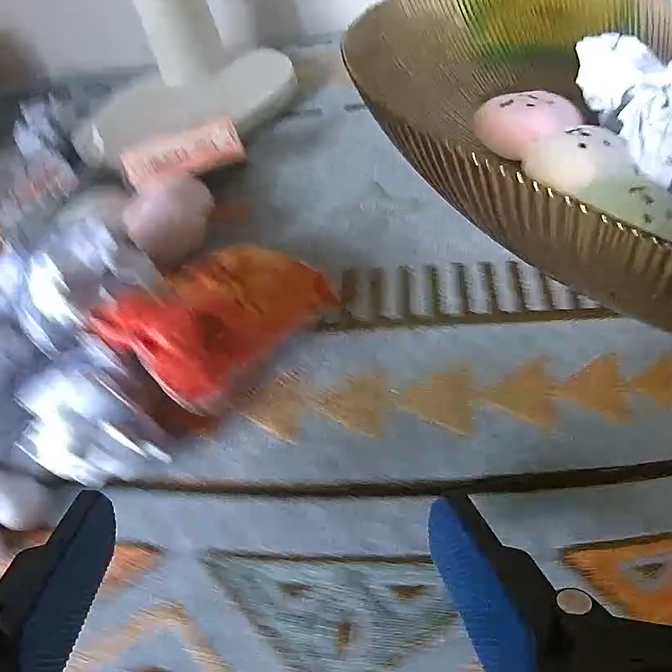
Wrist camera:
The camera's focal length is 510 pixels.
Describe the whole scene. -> An open gripper with blue fingertips is over a grey-blue patterned cloth. On the left is a blurry pile of shiny silver items, next to a red and orange packet and a pale stand. A ribbed gold bowl at the upper right holds speckled egg-like objects and a crumpled white item.
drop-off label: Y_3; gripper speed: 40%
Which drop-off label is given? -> Y_3
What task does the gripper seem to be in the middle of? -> Sorting small items into a bowl
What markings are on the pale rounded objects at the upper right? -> Small dark specks
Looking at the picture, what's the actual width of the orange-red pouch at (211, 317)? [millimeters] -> Somewhere near 38 mm.
